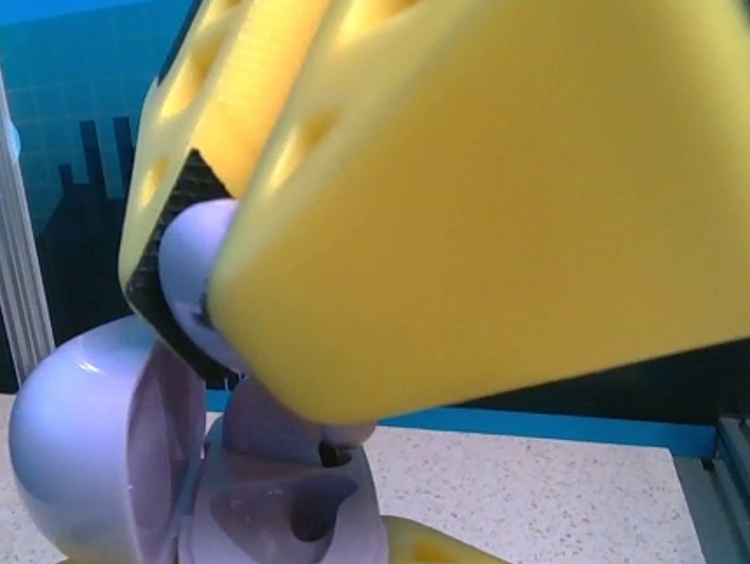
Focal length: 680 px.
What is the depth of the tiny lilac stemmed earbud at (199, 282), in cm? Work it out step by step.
Physical span ≈ 1.3 cm
Opposite edges: (195, 204), (204, 351)
Span in the image = √((204 − 195)² + (351 − 204)²) = 147 px
Depth = focal length × physical span / span in the image = 680 × 1.3 / 147 = 6.0 cm
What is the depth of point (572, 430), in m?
0.616
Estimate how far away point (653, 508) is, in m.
0.475
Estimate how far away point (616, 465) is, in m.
0.533
